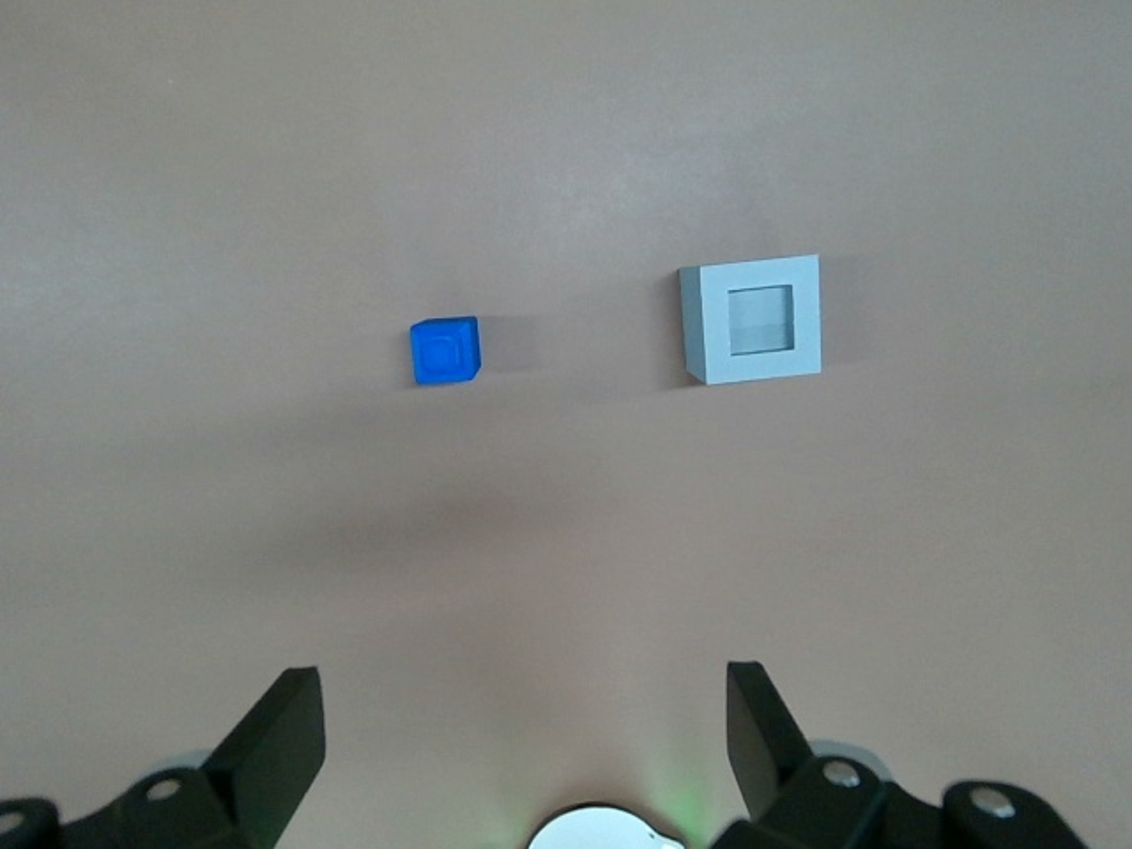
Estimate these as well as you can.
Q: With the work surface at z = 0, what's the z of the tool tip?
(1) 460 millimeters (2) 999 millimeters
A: (1) 460 millimeters
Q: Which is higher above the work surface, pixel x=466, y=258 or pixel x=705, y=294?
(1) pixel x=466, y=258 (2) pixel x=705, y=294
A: (2) pixel x=705, y=294
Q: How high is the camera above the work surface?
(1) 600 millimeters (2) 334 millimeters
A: (1) 600 millimeters
